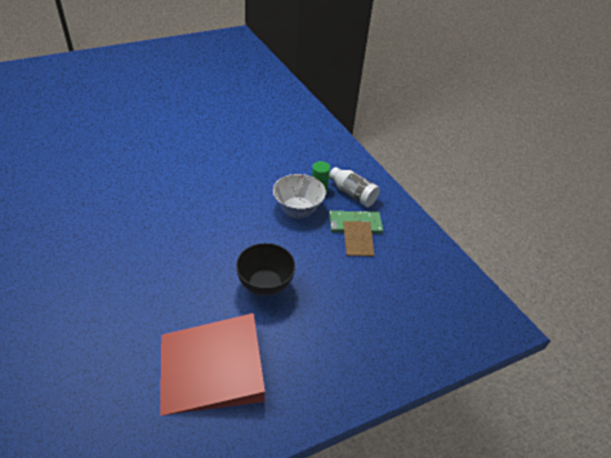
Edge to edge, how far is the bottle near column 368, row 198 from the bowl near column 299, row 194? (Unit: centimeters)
5.3
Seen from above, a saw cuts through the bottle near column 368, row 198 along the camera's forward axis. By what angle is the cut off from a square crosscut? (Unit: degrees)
43
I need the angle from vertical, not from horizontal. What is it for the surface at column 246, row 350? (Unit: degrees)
78
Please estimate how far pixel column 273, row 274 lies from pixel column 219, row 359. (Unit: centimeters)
20.7
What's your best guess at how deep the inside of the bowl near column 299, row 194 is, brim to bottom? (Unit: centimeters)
4.8
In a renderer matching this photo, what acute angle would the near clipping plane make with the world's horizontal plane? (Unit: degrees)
45
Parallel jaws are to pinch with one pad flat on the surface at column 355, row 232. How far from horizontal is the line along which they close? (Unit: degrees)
80
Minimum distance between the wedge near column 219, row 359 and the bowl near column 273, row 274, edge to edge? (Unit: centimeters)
3.9
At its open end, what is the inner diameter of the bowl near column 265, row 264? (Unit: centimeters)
10.3
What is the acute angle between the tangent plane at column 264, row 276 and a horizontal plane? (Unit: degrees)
2
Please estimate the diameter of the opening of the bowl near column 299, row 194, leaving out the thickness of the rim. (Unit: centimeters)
10.9
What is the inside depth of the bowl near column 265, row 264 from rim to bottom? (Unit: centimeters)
5.0
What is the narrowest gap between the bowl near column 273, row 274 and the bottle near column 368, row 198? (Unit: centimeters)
24.7
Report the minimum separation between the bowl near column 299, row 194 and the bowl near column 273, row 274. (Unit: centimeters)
11.5
